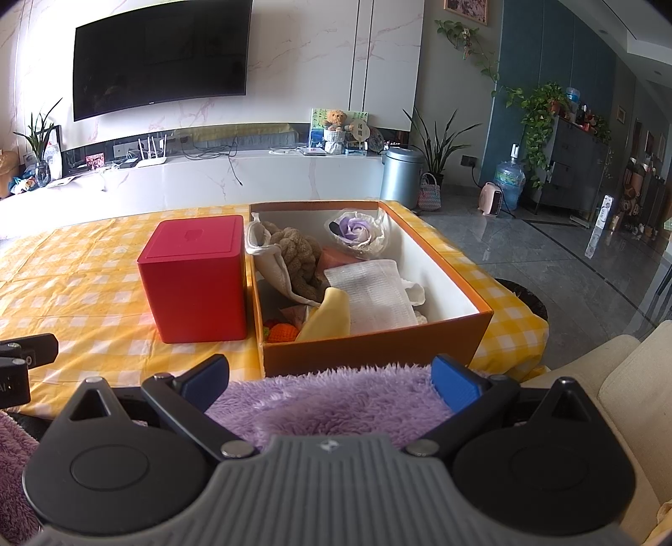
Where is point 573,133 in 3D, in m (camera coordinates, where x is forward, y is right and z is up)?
(2.017, 2.241, 1.403)

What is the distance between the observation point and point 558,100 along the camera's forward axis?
6.109 feet

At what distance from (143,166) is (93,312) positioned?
5.233ft

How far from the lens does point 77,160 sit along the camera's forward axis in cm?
156.6

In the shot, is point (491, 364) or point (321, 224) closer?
point (491, 364)

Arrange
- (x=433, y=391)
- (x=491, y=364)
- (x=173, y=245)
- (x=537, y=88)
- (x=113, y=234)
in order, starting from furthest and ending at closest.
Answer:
(x=537, y=88) → (x=113, y=234) → (x=491, y=364) → (x=173, y=245) → (x=433, y=391)

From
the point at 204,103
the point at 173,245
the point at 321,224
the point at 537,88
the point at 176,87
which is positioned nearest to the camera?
the point at 173,245

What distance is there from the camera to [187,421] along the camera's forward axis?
0.068m

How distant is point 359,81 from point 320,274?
6.526ft

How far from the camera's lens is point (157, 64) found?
4.376 ft

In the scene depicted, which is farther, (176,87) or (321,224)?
(176,87)

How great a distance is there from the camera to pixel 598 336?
1.061 m

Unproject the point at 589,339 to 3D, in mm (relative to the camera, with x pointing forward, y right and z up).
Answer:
(1047, 1152, -244)

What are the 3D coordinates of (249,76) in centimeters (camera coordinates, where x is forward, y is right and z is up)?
(162.7, -52.1, 131.6)

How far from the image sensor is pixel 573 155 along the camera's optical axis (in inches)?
84.40

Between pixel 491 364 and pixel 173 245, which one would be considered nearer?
pixel 173 245

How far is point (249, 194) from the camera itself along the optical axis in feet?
6.037

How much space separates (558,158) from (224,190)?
2.766m

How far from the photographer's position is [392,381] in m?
0.143

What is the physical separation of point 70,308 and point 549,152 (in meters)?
3.145

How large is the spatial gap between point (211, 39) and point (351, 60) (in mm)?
926

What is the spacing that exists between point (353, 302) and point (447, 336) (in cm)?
11.1

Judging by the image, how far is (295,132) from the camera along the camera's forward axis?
76.75 inches
